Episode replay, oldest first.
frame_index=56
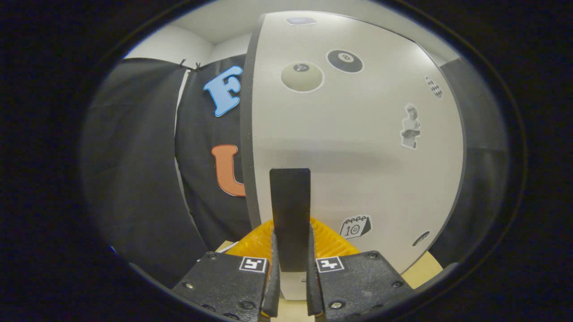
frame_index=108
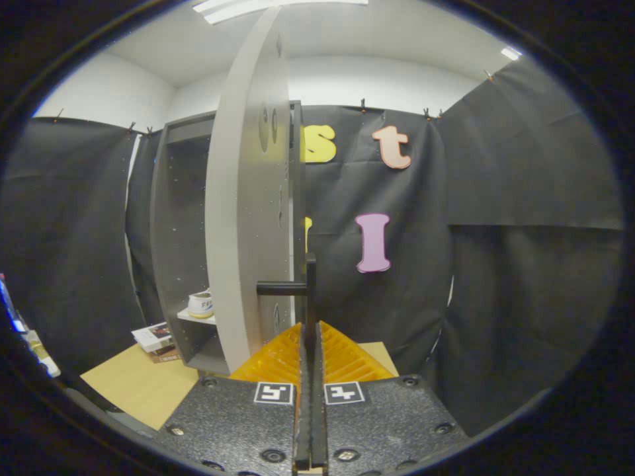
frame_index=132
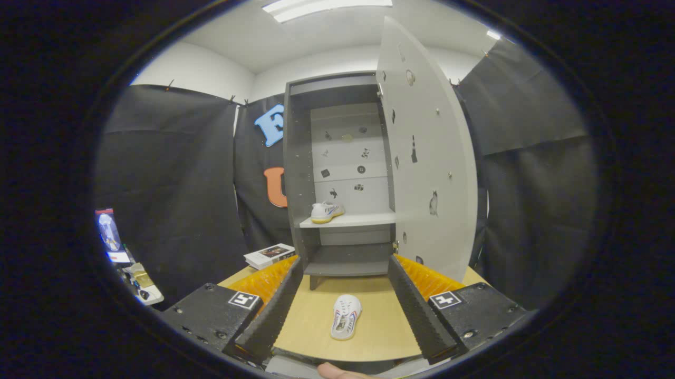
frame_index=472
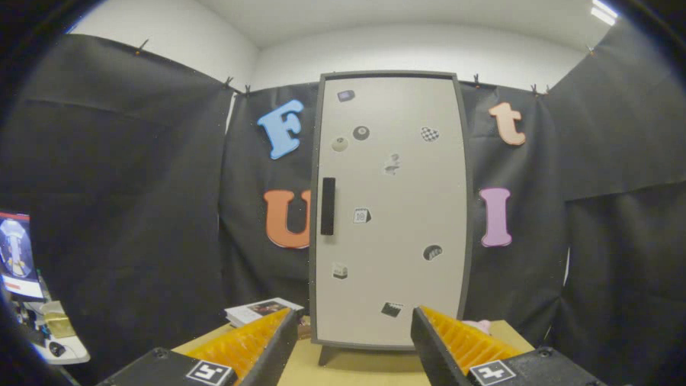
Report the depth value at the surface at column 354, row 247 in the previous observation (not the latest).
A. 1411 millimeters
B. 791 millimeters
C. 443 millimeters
B
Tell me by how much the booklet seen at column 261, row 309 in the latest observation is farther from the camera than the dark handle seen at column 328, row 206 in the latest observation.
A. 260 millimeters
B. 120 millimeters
A
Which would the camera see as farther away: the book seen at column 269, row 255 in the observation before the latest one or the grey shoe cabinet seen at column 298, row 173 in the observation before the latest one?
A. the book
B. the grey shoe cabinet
A
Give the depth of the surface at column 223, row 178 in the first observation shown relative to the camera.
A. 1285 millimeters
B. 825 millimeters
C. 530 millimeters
B
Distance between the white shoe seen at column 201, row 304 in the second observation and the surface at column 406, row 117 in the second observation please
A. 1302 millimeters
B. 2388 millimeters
A
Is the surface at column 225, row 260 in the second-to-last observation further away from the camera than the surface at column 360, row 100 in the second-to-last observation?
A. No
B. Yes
B
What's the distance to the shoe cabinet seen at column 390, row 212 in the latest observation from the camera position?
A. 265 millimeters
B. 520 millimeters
B
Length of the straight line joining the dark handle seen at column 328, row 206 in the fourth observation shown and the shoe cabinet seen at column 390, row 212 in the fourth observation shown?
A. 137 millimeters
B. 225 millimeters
A
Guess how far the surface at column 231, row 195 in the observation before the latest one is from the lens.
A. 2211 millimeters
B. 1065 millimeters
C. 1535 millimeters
B
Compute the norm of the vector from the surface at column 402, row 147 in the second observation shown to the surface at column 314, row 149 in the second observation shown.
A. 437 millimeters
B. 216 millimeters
A
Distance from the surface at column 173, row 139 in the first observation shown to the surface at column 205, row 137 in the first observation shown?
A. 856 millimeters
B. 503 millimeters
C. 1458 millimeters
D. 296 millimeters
D
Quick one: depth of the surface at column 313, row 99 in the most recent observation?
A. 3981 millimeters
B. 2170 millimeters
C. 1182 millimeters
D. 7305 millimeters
C
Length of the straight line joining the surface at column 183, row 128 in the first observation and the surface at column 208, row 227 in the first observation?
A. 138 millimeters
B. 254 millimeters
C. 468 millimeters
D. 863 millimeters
D
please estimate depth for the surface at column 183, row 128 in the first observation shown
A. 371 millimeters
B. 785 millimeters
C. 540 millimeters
B
